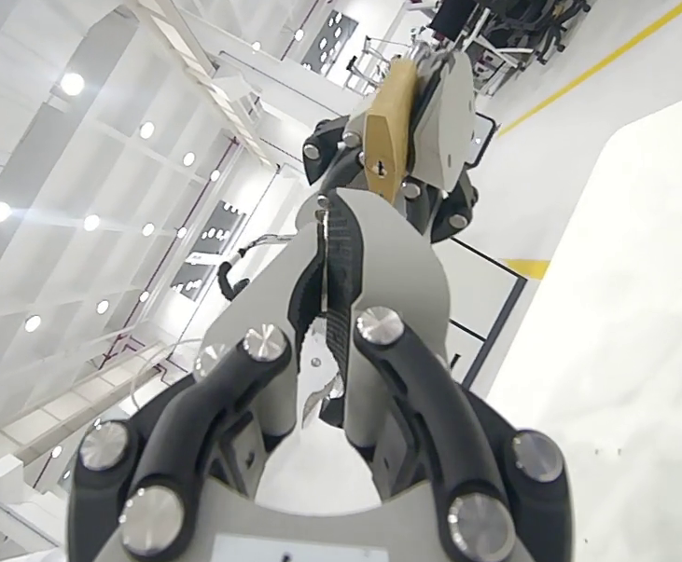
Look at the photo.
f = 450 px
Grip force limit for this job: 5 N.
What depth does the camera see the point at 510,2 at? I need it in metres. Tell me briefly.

It's about 3.46 metres away.

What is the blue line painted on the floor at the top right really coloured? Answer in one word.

Yellow

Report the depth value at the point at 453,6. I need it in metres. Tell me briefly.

Depth: 4.00 metres.

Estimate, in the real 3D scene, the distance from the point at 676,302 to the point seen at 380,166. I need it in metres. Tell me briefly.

Around 0.30 metres.

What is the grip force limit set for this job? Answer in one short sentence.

The grip force limit is 5 N.

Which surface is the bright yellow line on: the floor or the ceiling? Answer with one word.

Floor

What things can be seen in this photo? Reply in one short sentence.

A grey and black gripper, another gripper holding a tan object, a white surface, a floor with yellow markings, and ceiling lights.

